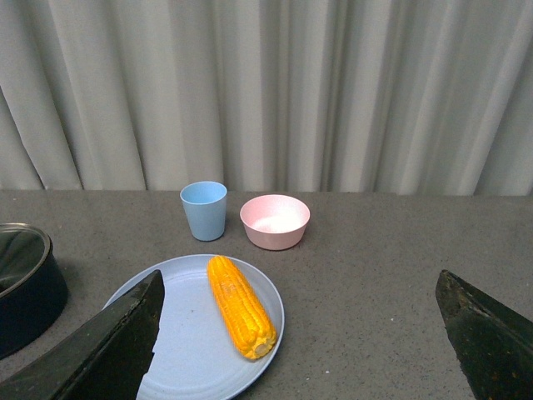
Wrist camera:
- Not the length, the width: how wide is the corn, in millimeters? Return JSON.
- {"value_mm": 47}
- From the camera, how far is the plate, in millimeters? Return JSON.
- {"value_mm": 397}
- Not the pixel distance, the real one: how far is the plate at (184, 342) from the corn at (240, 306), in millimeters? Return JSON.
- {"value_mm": 84}
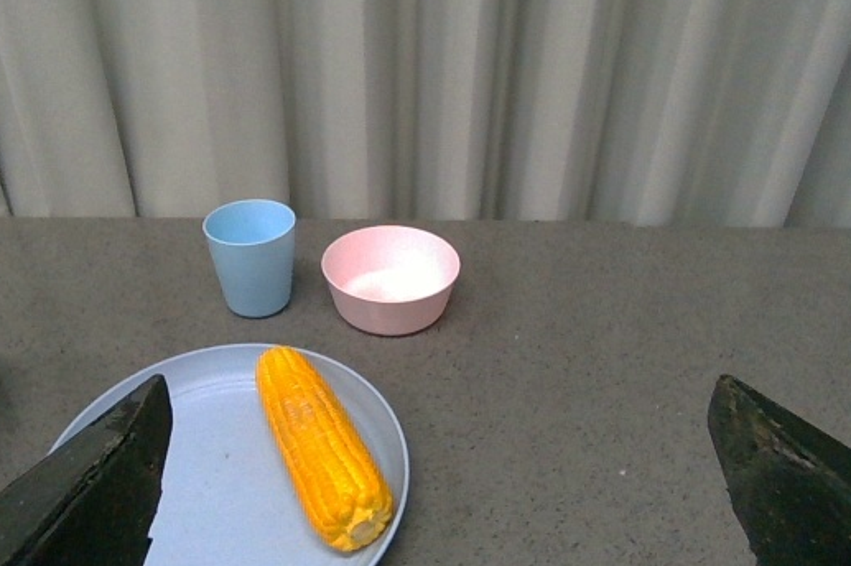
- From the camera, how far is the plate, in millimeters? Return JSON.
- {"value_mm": 408}
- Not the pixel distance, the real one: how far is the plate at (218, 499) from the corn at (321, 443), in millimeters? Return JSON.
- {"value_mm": 81}
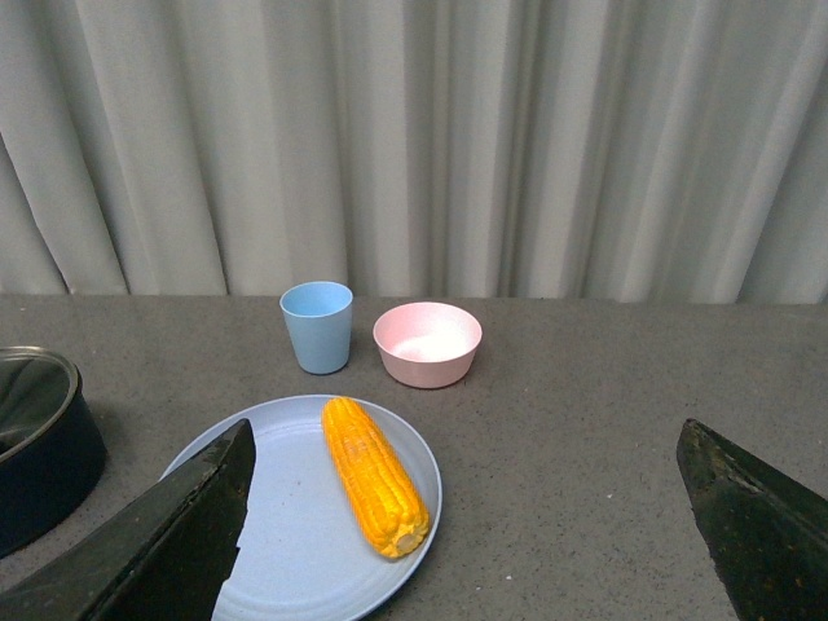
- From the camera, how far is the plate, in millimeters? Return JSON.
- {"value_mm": 406}
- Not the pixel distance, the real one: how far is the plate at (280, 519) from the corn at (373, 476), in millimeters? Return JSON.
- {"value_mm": 89}
